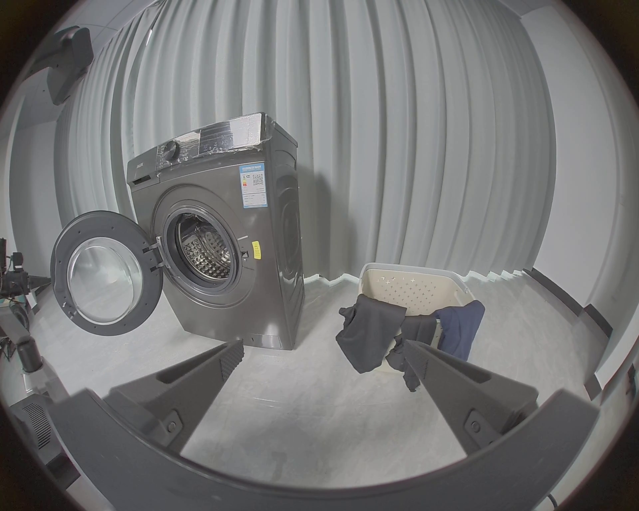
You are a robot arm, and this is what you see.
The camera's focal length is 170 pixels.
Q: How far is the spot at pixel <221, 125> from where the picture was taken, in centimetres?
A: 33.9 centimetres
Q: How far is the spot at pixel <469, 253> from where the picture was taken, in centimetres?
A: 103.0 centimetres
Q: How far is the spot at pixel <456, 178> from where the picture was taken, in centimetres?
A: 84.0 centimetres
